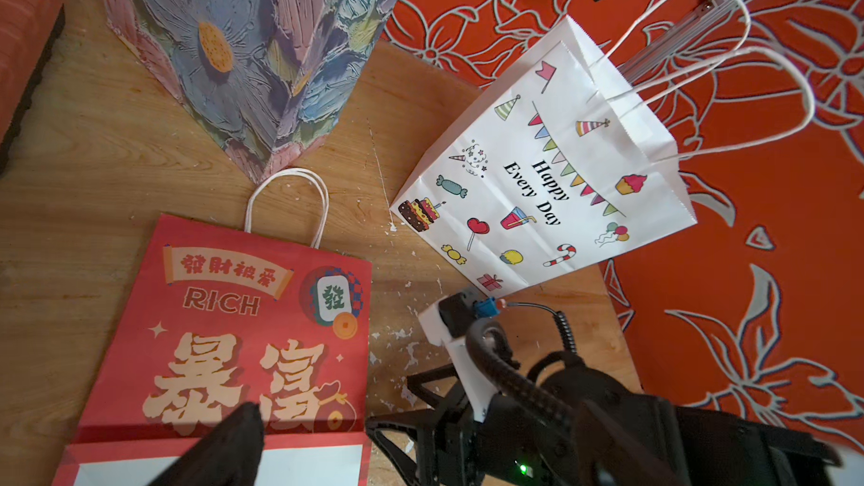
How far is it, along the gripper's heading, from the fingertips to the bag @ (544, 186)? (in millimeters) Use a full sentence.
Measured along the approach axis, the fingertips are short of the bag @ (544, 186) by 270 mm.
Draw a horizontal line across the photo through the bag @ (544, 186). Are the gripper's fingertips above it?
No.
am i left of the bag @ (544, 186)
yes
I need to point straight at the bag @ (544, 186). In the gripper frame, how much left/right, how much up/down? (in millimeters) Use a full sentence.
The in-plane displacement from the gripper axis to the bag @ (544, 186) amounts to 140 mm to the right and 24 mm down.
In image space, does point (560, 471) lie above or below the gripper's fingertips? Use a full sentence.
Point (560, 471) appears below the gripper's fingertips in the image.
